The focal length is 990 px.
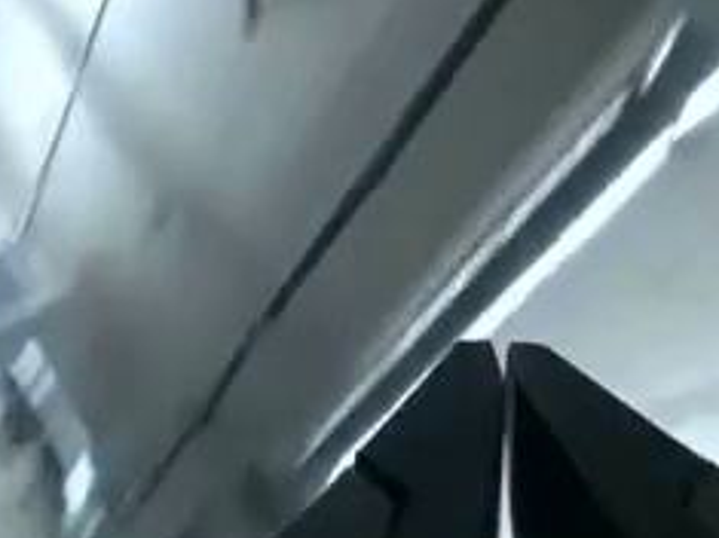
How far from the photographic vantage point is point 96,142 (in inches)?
89.14

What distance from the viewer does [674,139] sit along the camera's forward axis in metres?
1.324

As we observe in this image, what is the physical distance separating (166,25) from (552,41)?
89.0cm

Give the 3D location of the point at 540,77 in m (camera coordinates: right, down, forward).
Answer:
(0.271, -0.287, 1.459)

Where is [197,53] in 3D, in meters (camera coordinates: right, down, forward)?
(-0.318, -0.428, 1.958)

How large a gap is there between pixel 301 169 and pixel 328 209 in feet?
0.310

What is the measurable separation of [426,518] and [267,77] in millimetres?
1838

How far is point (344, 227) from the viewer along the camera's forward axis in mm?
1862

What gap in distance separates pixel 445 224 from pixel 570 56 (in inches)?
15.70

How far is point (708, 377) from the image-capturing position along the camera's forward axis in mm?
1408

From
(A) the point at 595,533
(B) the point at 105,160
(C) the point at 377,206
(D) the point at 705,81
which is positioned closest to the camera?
(A) the point at 595,533

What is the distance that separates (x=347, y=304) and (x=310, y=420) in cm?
32.5

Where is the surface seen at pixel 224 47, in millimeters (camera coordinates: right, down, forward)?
(-257, -427, 1900)

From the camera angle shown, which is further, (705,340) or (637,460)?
(705,340)

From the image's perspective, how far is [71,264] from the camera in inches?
97.84

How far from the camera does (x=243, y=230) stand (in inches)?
81.06

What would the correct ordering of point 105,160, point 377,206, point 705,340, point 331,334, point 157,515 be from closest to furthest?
point 705,340
point 377,206
point 331,334
point 105,160
point 157,515

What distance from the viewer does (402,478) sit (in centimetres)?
7.3

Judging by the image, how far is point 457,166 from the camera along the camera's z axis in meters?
1.630

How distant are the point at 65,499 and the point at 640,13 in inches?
86.88

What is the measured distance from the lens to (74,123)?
229.7 cm

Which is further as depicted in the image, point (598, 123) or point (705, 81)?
point (598, 123)

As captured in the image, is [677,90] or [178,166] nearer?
[677,90]
